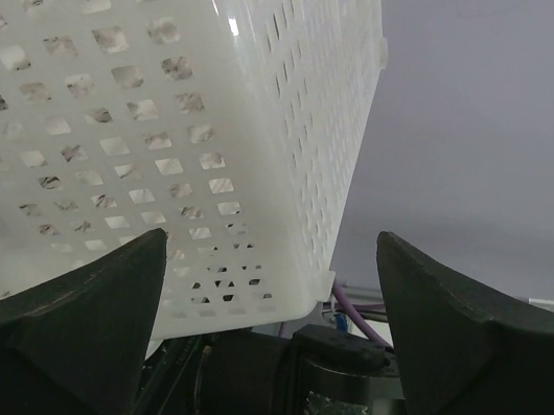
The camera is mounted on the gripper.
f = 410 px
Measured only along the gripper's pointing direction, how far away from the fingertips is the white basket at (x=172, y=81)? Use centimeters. 2.1 centimeters
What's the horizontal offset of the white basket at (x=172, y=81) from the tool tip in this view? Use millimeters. 28 millimeters to the left
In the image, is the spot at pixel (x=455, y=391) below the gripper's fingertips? yes
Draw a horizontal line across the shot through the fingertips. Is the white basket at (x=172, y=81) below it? no
